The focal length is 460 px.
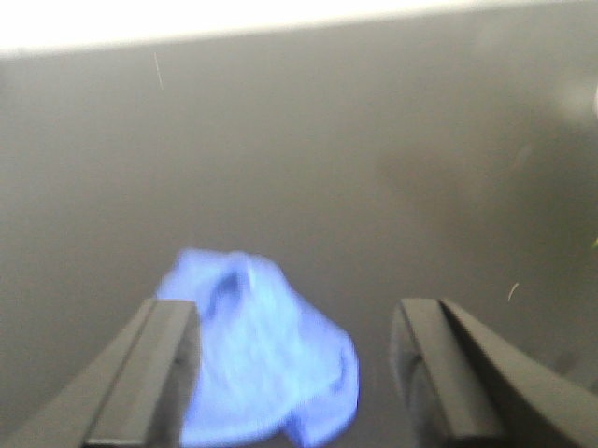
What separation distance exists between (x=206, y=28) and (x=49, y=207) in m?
0.40

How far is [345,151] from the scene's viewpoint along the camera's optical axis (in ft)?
1.75

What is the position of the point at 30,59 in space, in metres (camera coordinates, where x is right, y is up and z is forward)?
(-0.389, 0.217, 0.678)

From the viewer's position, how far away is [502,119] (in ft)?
1.86

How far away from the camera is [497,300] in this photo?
1.306 feet

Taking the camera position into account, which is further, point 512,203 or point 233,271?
point 512,203

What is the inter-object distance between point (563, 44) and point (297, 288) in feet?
1.85

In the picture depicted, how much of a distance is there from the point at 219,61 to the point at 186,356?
62.6cm

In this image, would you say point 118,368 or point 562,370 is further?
point 562,370

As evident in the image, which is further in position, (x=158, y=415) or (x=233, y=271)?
(x=233, y=271)

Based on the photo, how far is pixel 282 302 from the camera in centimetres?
37.8

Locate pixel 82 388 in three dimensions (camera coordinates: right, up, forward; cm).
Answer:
(-3.7, -3.0, 7.9)

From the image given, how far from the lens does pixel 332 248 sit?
438mm

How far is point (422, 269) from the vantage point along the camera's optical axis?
1.378ft

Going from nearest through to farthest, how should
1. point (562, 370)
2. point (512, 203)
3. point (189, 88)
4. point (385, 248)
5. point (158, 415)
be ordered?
point (158, 415) → point (562, 370) → point (385, 248) → point (512, 203) → point (189, 88)

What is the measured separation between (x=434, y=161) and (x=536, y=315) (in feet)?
0.65

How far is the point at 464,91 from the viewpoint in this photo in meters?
0.61

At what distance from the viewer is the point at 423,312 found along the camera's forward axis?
103 millimetres

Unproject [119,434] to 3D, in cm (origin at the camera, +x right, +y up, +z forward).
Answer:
(-2.7, -3.3, 7.0)

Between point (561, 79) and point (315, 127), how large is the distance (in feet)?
1.11

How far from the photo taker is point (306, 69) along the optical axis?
652mm

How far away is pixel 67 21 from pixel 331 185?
516 mm

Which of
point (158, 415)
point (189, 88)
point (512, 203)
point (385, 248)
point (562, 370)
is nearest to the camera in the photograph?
point (158, 415)
